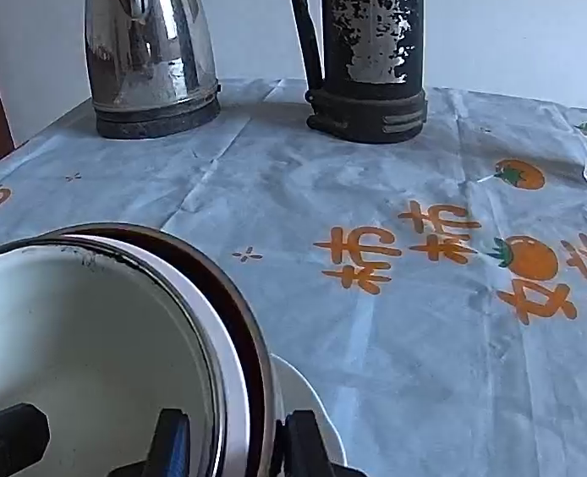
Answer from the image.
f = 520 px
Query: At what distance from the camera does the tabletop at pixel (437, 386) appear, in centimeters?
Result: 26.8 cm
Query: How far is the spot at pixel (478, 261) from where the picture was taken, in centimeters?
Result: 36.0 cm
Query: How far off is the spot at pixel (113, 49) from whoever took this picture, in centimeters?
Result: 54.7 cm
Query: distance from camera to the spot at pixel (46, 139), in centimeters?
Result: 60.9 cm
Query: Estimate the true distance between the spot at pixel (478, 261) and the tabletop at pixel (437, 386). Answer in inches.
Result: 4.9 in
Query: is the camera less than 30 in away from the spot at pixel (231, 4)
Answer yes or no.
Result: no
